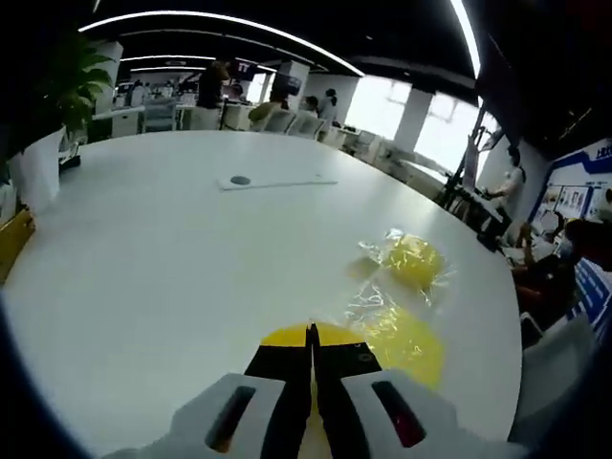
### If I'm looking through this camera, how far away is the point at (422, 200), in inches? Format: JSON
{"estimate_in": 26.5}

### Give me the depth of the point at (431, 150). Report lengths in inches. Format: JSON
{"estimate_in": 150.5}

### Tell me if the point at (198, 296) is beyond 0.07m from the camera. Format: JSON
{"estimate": true}

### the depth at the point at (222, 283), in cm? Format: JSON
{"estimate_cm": 17.0}

